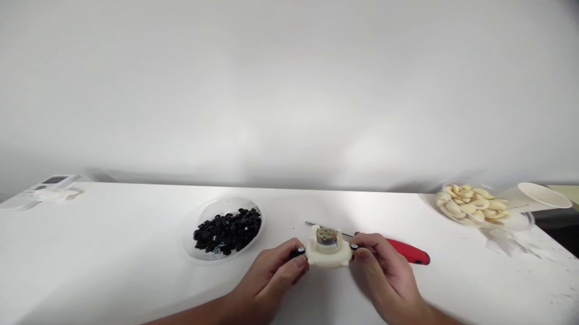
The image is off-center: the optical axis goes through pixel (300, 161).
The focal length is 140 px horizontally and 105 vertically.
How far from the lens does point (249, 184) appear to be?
1.472ft

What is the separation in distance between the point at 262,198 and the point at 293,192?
0.077 meters

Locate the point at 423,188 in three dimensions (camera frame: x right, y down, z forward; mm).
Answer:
(423, 126, 491)

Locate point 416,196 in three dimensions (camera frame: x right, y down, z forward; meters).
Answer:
(0.291, 0.121, 0.360)

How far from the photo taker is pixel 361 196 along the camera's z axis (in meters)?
0.357

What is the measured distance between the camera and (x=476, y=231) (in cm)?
29.9

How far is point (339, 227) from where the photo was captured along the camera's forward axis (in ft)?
0.961

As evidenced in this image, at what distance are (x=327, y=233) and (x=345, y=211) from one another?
146 millimetres

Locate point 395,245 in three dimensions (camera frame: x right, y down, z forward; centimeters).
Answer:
(16.7, 19.9, 25.1)

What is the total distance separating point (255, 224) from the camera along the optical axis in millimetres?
262

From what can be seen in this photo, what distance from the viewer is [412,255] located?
236mm

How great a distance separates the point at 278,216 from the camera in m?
0.310

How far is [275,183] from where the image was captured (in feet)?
1.459

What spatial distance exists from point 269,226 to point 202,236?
4.56 inches

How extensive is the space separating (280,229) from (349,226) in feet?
0.466

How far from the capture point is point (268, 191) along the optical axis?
362mm
